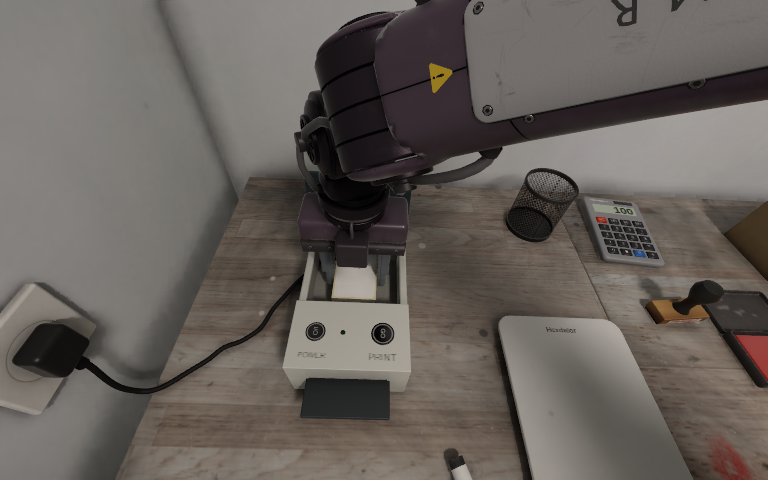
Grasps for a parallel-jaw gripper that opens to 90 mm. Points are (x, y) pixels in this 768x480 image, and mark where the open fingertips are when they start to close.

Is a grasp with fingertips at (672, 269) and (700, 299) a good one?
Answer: No

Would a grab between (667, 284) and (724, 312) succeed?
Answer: Yes

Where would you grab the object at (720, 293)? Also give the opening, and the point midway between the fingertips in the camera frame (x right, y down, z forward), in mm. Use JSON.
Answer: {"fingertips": [[667, 294], [725, 305]], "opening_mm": 74, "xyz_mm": [428, 82, 438]}

